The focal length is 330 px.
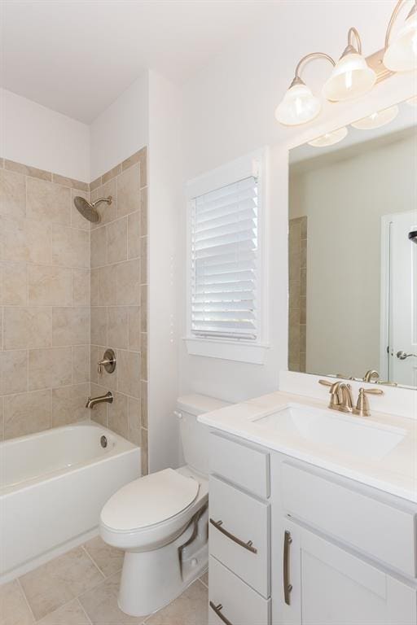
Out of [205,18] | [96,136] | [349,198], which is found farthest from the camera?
[96,136]

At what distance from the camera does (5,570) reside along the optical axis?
5.04ft

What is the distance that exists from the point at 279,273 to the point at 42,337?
173 centimetres

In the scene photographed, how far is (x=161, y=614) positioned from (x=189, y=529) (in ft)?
1.05

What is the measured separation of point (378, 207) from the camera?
125 cm

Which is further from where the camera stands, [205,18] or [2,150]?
[2,150]

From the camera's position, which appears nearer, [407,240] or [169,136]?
[407,240]

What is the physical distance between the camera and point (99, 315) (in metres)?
2.43

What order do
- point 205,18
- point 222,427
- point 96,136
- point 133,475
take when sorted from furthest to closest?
point 96,136 > point 133,475 > point 205,18 > point 222,427

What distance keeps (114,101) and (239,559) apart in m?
2.63

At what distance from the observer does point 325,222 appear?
1.41 metres

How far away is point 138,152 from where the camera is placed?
2027 mm

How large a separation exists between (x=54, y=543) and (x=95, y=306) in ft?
4.81

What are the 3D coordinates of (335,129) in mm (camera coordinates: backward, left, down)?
(-1347, -519, -749)

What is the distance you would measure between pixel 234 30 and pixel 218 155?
0.58m

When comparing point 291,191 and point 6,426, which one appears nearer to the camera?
point 291,191

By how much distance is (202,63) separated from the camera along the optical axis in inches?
74.4

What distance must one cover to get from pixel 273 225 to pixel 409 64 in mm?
717

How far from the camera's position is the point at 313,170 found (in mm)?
1433

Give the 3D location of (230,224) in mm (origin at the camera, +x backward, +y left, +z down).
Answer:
(-1747, -115, -470)

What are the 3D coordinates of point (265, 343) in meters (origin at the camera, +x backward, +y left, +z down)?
(-1.57, -0.27, 0.15)

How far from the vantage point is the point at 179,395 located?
2.11 meters

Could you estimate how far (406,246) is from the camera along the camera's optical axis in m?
1.18
